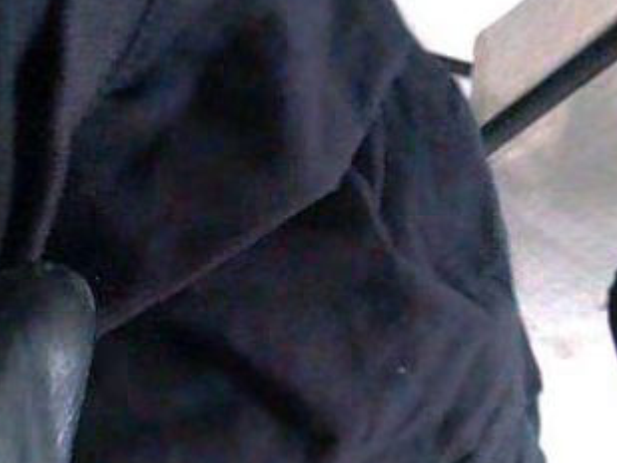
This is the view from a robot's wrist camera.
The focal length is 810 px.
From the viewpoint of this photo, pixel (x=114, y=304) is 14.6 cm away.
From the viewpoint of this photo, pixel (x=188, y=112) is 14.7 cm away.
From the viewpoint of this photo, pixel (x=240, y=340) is 17.4 cm away.
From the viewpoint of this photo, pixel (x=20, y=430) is 7.0 cm away.
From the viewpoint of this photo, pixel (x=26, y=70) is 10.1 cm away.
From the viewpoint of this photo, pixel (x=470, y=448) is 24.2 cm away.
